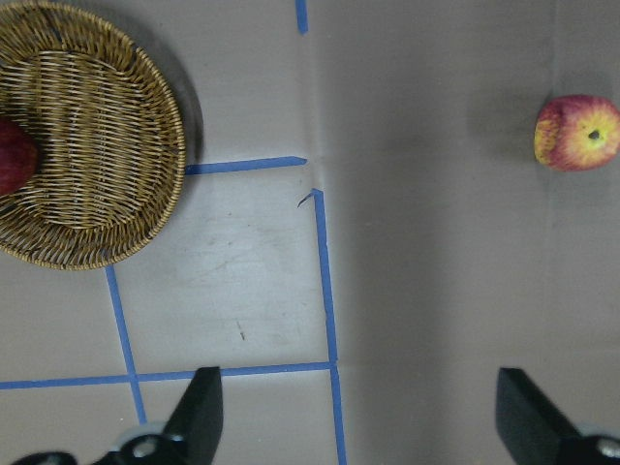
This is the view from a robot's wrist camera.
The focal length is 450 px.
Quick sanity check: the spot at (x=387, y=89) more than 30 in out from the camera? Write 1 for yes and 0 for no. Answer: 0
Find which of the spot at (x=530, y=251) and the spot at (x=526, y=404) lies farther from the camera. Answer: The spot at (x=530, y=251) is deeper.
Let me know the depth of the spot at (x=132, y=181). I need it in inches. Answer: 18.4 in from the camera.
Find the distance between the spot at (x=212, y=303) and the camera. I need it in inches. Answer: The spot at (x=212, y=303) sits about 19.8 in away.
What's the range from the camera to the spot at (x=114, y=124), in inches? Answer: Close to 17.8 in.
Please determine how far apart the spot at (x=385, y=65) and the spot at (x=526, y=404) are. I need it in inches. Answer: I'd say 14.9 in.
